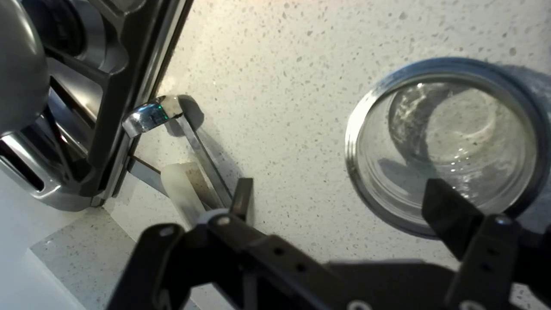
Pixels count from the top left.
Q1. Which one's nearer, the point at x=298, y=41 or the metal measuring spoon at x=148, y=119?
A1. The nearer one is the point at x=298, y=41.

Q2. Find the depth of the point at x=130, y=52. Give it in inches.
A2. Maybe 10.5 inches.

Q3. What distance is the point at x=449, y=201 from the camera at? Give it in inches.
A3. That's 5.4 inches.

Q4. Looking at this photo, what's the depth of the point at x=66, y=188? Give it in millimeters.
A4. Close to 413 millimeters.

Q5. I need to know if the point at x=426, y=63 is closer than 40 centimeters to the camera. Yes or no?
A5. Yes

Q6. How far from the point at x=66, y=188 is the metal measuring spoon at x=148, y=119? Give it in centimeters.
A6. Looks like 22.6 centimeters.

